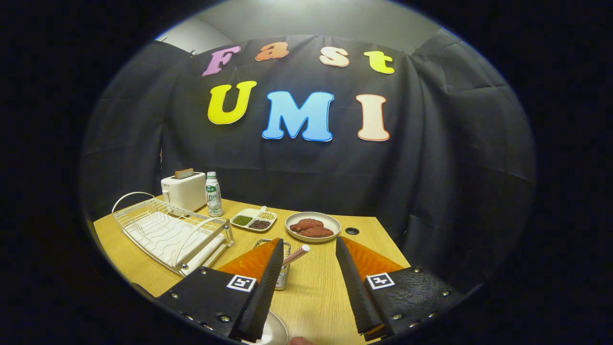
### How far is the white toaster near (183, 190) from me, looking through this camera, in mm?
Roughly 446 mm.

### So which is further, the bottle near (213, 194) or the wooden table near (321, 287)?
It would be the bottle.

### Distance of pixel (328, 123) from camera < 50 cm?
no

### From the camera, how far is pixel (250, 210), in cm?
It's 62.5 cm away.

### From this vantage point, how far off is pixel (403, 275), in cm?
That's 6.1 cm.

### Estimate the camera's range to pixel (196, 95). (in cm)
Somewhere near 65.9 cm.

